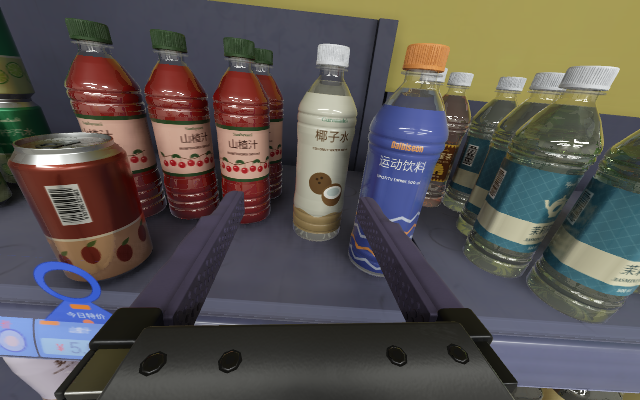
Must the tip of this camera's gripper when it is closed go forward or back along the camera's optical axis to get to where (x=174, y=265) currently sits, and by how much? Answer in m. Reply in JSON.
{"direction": "back", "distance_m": 0.080}

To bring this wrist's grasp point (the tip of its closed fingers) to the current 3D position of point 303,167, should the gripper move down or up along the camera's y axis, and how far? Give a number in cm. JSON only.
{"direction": "up", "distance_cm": 3.9}

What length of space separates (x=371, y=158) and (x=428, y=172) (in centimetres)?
5.1

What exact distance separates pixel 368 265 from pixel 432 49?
0.640 ft

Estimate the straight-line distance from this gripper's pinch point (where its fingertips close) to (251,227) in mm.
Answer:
166

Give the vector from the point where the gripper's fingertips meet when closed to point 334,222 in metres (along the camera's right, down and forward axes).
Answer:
(0.030, 0.025, 0.122)

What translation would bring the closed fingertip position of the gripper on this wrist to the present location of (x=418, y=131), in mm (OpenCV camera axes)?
(88, -56, 11)

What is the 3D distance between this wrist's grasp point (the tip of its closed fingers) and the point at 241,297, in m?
0.111

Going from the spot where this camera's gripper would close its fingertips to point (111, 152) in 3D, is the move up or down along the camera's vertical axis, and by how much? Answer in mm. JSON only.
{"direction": "up", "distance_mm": 41}

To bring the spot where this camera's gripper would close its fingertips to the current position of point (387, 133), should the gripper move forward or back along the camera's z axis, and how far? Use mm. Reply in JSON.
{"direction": "forward", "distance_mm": 21}

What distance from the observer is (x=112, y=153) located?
0.613ft

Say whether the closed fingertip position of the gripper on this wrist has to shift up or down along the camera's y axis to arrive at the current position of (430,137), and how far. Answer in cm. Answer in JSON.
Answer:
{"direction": "up", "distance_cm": 5.2}

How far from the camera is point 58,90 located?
495 mm

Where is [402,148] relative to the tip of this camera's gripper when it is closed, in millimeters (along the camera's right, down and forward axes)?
(78, -44, 18)

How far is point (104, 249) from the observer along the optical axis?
7.73 inches

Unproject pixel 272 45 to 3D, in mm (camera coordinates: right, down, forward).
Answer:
(-93, -303, 458)

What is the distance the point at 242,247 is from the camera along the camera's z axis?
0.892ft

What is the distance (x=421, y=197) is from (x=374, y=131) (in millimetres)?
76

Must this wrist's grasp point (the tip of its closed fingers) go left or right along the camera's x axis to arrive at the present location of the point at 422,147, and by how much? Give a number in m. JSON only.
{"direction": "right", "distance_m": 0.093}

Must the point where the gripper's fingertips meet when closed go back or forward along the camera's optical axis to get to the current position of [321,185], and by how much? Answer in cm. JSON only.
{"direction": "forward", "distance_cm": 9.1}
